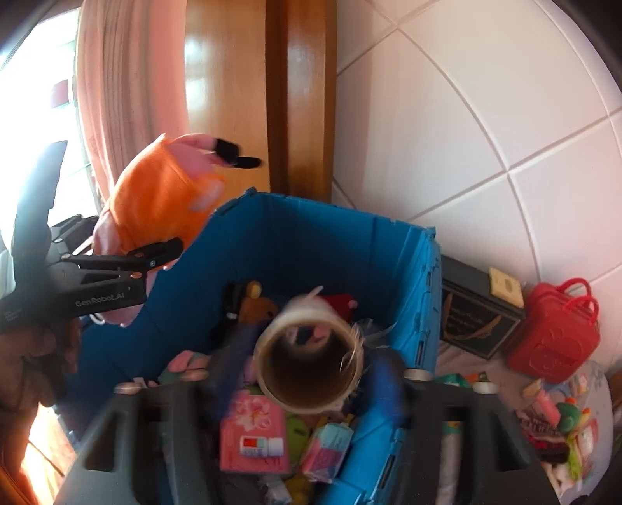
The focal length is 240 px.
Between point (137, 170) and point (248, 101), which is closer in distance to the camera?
point (137, 170)

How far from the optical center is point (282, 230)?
549 mm

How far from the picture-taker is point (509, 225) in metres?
0.433

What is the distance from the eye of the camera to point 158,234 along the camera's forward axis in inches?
6.11

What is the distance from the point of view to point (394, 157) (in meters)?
0.513

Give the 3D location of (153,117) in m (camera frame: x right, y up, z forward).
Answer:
(-0.775, 0.747, 0.853)

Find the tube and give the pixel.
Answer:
[309, 363]

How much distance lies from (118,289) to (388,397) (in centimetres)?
14.8

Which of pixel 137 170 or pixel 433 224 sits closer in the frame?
pixel 137 170

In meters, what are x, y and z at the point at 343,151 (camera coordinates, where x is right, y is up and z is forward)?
(0.095, 0.297, 0.570)

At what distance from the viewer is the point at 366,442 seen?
0.199m

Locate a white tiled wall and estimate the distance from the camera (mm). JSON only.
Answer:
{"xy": [477, 128], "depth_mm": 364}

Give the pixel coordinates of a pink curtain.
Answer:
(128,101)

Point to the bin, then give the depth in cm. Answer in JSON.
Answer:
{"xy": [311, 249], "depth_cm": 54.1}

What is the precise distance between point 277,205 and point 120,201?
40.3 cm

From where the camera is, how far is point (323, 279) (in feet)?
1.872

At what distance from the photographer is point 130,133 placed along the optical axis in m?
0.786

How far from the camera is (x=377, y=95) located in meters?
0.442

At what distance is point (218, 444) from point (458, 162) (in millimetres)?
695

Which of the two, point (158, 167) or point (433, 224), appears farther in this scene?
point (433, 224)

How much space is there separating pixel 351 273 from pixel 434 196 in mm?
286
